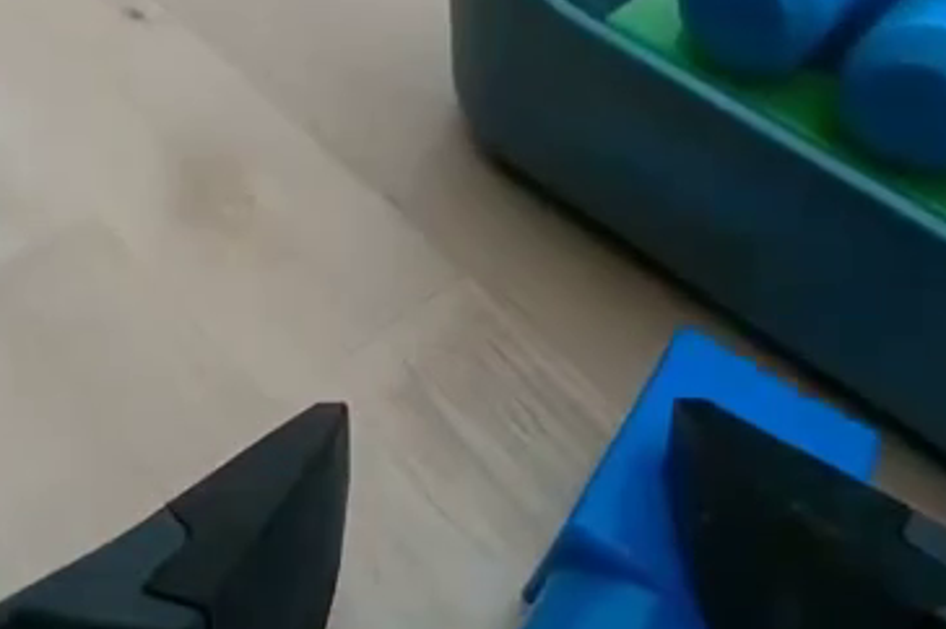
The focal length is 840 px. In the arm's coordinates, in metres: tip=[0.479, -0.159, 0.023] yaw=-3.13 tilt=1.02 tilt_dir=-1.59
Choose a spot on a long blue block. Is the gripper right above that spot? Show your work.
Long blue block: at (944, 63)
Going straight down, the gripper lands at: (486, 528)
Offset right in the image ~ 0.067 m
Offset up in the image ~ 0.052 m
Image right, in the arm's axes = (cos(yaw), sin(yaw)) = (cos(-3.13), sin(-3.13)) = (-1.000, -0.012)
Image up, in the arm's axes = (-sin(yaw), cos(yaw)) = (0.012, -1.000)
Move = offset right * image right + offset up * image up = 0.067 * (-1.000, -0.012) + 0.052 * (0.012, -1.000) = (-0.066, -0.053) m
Target = tip + move = (0.479, -0.159) + (-0.066, -0.053) = (0.413, -0.212) m
Length of the move = sqrt((-0.066)**2 + (-0.053)**2) = 0.085 m
Lined up (within 0.02 m)? 0.085 >= 0.02, so no
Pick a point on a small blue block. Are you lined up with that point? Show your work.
Small blue block: at (658, 544)
Going straight down, the gripper lands at: (486, 528)
Offset right in the image ~ 0.018 m
Offset up in the image ~ -0.014 m
Image right, in the arm's axes = (cos(yaw), sin(yaw)) = (cos(-3.13), sin(-3.13)) = (-1.000, -0.012)
Image up, in the arm's axes = (-sin(yaw), cos(yaw)) = (0.012, -1.000)
Move = offset right * image right + offset up * image up = 0.018 * (-1.000, -0.012) + (-0.014) * (0.012, -1.000) = (-0.018, 0.014) m
Target = tip + move = (0.479, -0.159) + (-0.018, 0.014) = (0.461, -0.145) m
Length of the move = sqrt((-0.018)**2 + 0.014**2) = 0.023 m
Lined up (within 0.02 m)? 0.023 >= 0.02, so no
